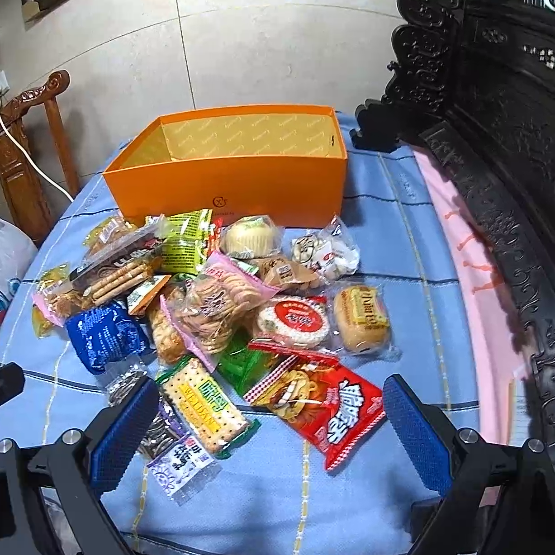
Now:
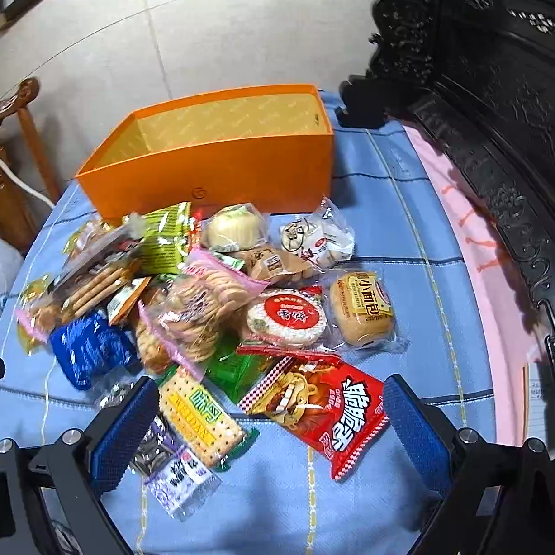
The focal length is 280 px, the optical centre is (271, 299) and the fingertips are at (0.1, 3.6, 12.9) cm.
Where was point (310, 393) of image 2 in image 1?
[311, 390]
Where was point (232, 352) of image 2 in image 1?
[242, 347]
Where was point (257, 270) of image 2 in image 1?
[269, 277]
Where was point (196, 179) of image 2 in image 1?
[216, 189]
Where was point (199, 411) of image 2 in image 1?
[207, 401]
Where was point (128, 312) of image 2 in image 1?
[147, 305]
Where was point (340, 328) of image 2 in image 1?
[341, 335]
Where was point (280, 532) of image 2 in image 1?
[272, 521]
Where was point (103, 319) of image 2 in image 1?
[122, 309]
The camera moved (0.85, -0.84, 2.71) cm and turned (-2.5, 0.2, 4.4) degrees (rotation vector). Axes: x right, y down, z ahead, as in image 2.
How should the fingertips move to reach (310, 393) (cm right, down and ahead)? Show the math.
Same point in image 1: (311, 390)
Lens distortion: small
With the camera's turn undone = (311, 390) rotated by (2.5, -0.2, -4.4) degrees = (316, 373)
Shift in y = 373 − 393 = -20 px
Pixels from centre = 373 − 299 = 74 px
Depth = (focal length × move down − pixels from centre × move ahead) / shift = (280 × (-0.84) − 74 × 2.71) / (-20) = (-235.2 − 200.54) / (-20) = -435.74 / (-20) = 21.8 cm
Right of the camera ≈ 3.2 cm
Down from the camera ≈ 7.7 cm
From the fingertips = (right, down, depth) − fingertips = (3.2, 7.7, 21.8) − (0.1, 3.6, 12.9) = (3.1, 4.1, 8.9) cm
Between the fingers? no
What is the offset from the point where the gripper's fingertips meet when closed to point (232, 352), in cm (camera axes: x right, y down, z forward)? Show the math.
Same point in image 1: (242, 347)
Lens distortion: small
With the camera's turn undone = (242, 347) rotated by (2.5, -0.2, -4.4) degrees = (244, 337)
Shift in y = 337 − 352 = -15 px
Pixels from centre = 337 − 299 = 38 px
Depth = (focal length × move down − pixels from centre × move ahead) / shift = (280 × (-0.84) − 38 × 2.71) / (-15) = (-235.2 − 102.98) / (-15) = -338.18 / (-15) = 22.5 cm
Right of the camera = (x − centre x) × depth / focal length = (232 − 271) × 22.5 / 280 = -3.1 cm
Down from the camera = (y − centre y) × depth / focal length = (352 − 299) × 22.5 / 280 = 4.3 cm
From the fingertips = (right, down, depth) − fingertips = (-3.1, 4.3, 22.5) − (0.1, 3.6, 12.9) = (-3.2, 0.7, 9.6) cm
Between the fingers? no
